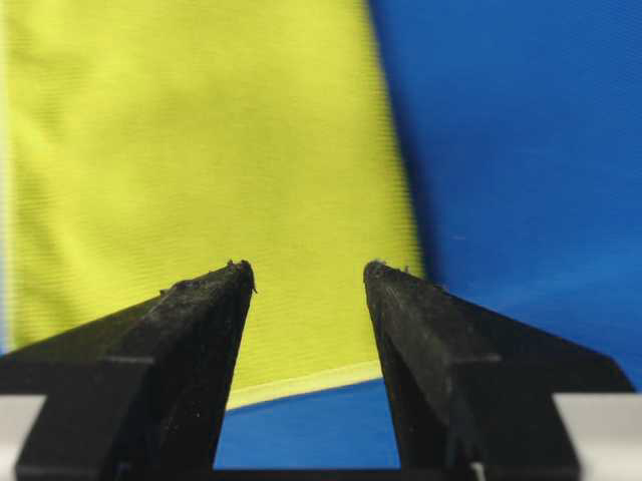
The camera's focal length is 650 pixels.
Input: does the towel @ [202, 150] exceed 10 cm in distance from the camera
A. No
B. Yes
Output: B
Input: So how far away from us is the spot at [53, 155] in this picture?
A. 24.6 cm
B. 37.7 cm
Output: A
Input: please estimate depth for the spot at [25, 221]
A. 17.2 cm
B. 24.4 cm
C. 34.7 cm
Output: B
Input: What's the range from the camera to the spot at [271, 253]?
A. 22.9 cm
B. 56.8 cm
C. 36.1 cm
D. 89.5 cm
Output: A
